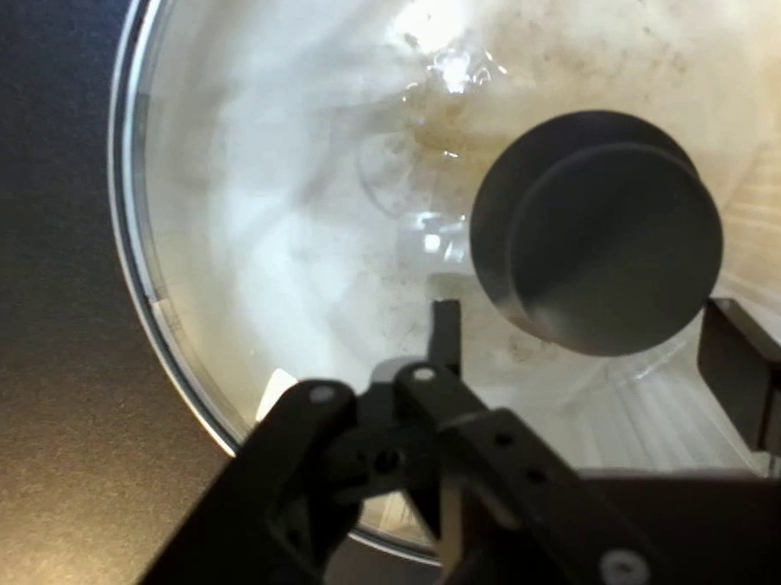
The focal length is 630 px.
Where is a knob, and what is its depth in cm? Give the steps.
Position in the image: (616, 249)
Edges: (533, 128), (654, 346)
Size in the image = sqrt((654 - 533)^2 + (346 - 128)^2) = 249 px
True size ≈ 6.2 cm
Distance = focal length * true size / size in the image = 630 * 6.2 / 249 = 15.7 cm
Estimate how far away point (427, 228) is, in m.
0.260
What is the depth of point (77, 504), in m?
0.290
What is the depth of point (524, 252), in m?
0.147
